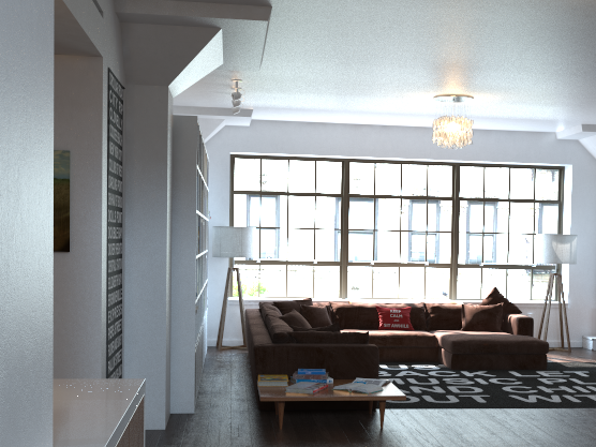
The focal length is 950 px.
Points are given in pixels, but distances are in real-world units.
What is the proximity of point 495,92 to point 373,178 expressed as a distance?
3.67 m

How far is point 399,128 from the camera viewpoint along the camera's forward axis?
12.9 m

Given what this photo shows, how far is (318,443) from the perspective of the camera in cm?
667

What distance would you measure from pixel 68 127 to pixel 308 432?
9.24 feet

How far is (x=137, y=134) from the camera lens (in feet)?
23.5

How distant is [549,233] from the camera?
13.3 meters

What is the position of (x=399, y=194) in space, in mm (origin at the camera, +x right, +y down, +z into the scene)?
(1413, -403, 13239)

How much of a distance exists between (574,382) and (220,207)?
528 cm

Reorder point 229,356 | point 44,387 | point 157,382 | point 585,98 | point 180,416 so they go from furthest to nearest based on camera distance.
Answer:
point 229,356, point 585,98, point 180,416, point 157,382, point 44,387

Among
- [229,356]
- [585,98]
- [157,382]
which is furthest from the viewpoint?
[229,356]

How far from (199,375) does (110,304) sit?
10.5ft

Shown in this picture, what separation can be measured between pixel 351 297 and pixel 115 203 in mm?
7072

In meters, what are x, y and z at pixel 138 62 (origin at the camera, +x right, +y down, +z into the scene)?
(-1.12, -1.14, 7.03)

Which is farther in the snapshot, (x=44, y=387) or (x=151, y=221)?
(x=151, y=221)

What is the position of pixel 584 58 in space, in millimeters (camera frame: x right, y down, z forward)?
(2375, -1372, 7805)

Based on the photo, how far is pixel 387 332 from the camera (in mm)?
11211

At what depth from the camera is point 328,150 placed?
12.8m

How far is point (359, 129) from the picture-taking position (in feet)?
42.1

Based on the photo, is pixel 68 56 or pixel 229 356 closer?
pixel 68 56

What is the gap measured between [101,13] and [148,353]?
254 cm

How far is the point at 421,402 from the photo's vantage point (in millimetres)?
8340

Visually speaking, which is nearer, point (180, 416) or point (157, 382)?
point (157, 382)

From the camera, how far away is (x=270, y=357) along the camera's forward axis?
7.91 metres
